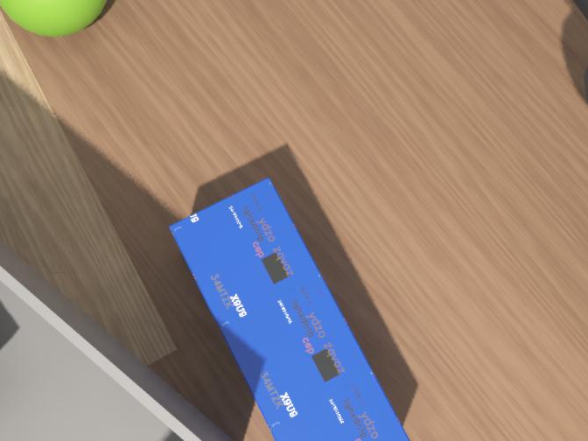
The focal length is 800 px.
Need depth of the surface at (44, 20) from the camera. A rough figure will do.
21 inches.
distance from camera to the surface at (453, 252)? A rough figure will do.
22 inches.
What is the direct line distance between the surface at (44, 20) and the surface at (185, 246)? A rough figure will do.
8 inches.
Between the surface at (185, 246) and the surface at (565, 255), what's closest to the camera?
The surface at (185, 246).
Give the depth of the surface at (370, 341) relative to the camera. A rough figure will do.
21 inches.
